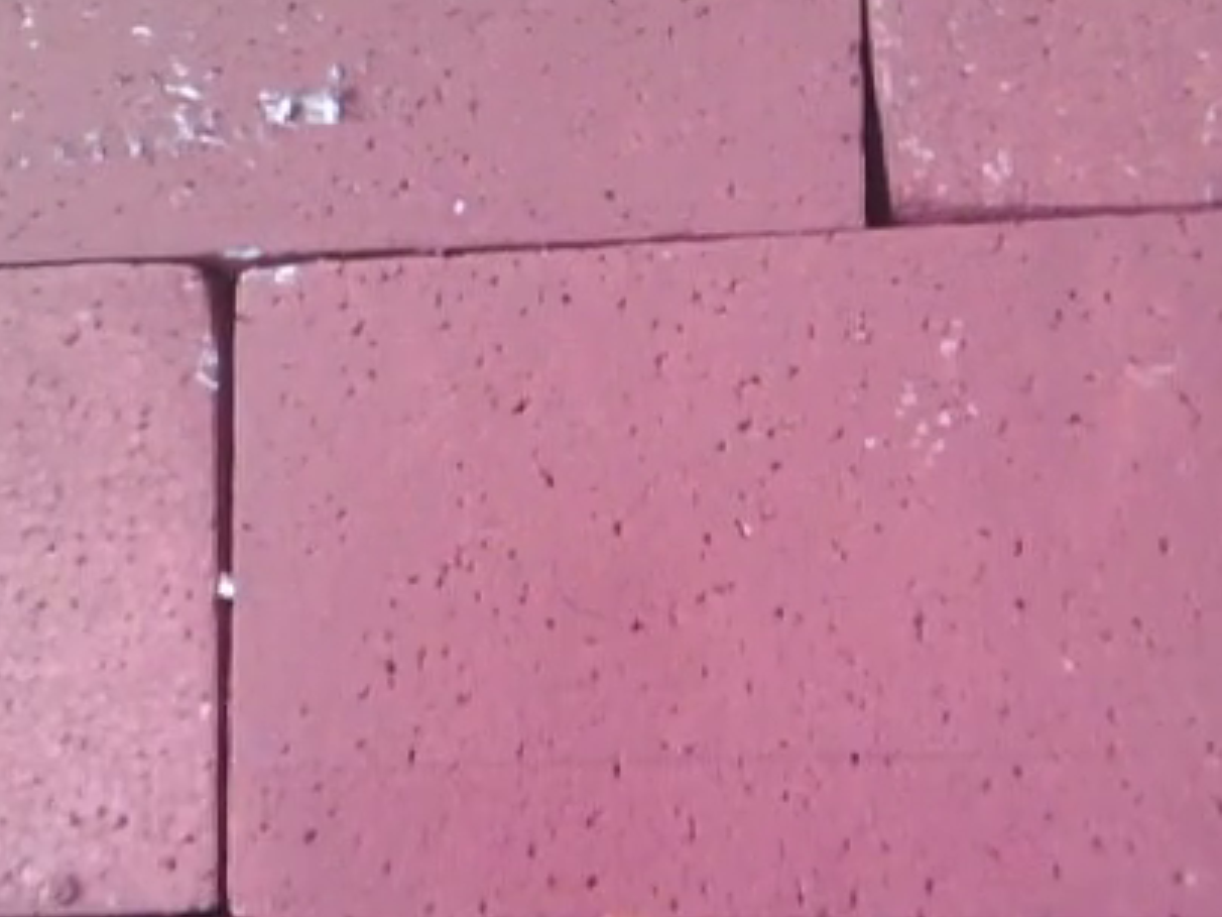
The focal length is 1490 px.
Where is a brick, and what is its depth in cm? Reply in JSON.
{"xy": [908, 570], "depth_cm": 25.2}
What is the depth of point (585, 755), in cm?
25.5
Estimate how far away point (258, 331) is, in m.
0.27
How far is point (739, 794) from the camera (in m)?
0.25
